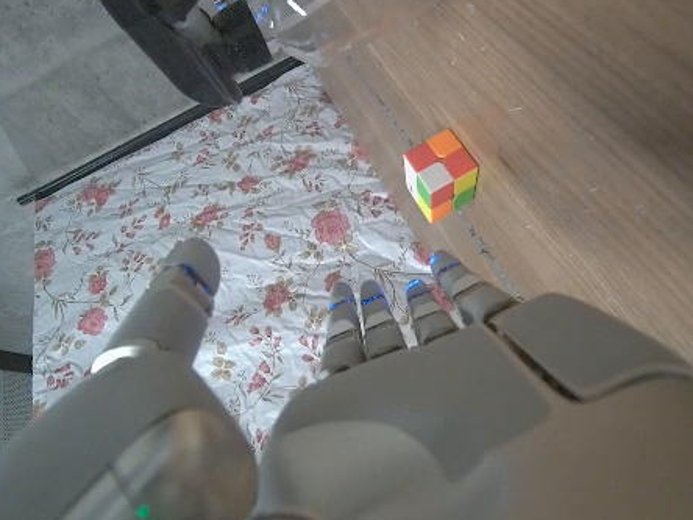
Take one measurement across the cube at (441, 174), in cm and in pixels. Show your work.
True span ≈ 6.5 cm
Endpoints: (422, 144), (461, 206)
Span in the image = √((461 - 422)² + (206 - 144)²) = 73 px
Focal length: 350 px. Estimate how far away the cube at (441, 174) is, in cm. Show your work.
Distance from the camera = focal length · true span / span in the image = 350 · 6.5 / 73 = 31.2 cm
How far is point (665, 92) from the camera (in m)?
0.14
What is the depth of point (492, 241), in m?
0.35
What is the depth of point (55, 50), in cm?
80.5
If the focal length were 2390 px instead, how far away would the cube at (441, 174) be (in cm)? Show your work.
Distance from the camera = focal length · true span / span in the image = 2390 · 6.5 / 73 = 212.8 cm
